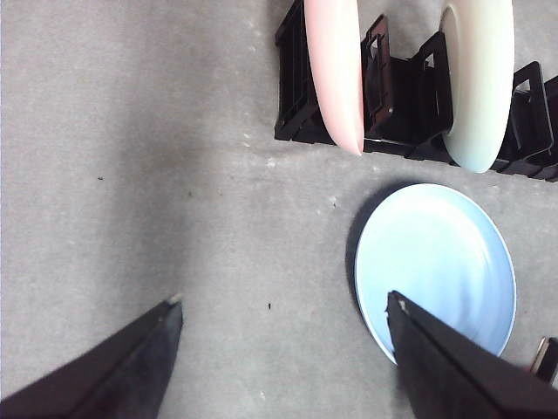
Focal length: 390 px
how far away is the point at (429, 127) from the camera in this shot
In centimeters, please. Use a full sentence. From the viewpoint of this photo, the point at (429, 127) is 42.3 centimeters away.
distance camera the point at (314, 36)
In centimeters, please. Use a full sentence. The depth of the point at (314, 36) is 27.8 centimeters.
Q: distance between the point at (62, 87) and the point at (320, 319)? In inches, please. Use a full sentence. From the point at (62, 87) to the point at (320, 319) it is 12.0 inches.
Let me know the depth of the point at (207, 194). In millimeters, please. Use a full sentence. The estimated depth of the point at (207, 194) from the camera is 361 millimeters.
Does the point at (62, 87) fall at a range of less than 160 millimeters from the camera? nope
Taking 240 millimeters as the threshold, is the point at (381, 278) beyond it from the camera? yep
